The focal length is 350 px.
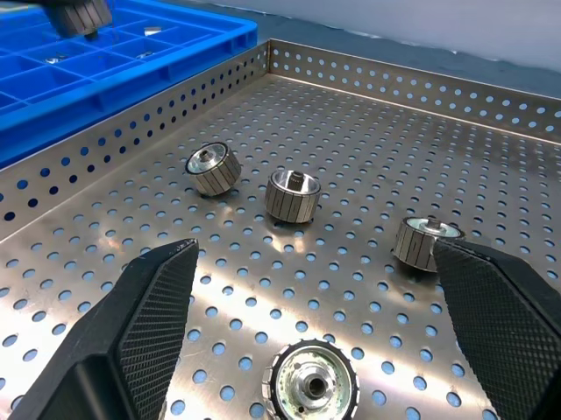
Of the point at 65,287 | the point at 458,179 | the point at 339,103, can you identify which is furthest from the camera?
the point at 339,103

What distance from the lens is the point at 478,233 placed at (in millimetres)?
253

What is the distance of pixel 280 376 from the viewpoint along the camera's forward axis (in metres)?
0.14

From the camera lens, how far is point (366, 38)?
0.58 meters

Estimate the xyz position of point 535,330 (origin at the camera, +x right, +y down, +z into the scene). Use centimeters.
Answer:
(4.8, 2.2, 6.3)

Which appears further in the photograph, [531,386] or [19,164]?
[19,164]

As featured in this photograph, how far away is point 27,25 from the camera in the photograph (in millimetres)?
421

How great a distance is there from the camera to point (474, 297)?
82 mm

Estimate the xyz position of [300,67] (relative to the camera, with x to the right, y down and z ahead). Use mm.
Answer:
(32, -181, 436)

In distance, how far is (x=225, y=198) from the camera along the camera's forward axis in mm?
269

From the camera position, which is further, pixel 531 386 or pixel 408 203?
pixel 408 203

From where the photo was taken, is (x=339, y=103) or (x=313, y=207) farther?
(x=339, y=103)

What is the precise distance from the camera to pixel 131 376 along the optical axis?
6.1cm

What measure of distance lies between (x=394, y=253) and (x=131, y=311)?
0.20 metres

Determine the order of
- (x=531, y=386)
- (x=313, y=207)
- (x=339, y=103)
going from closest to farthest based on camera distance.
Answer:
(x=531, y=386), (x=313, y=207), (x=339, y=103)

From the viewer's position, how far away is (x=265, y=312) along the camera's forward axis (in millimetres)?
196

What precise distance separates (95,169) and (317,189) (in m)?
0.17

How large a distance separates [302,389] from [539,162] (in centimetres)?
33.1

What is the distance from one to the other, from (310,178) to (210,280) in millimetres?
102

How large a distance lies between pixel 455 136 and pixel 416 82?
7.7cm

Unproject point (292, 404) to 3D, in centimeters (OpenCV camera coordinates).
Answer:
(0.7, 7.7, 13.6)

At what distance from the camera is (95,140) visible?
0.26 m

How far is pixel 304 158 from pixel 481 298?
24.6 cm
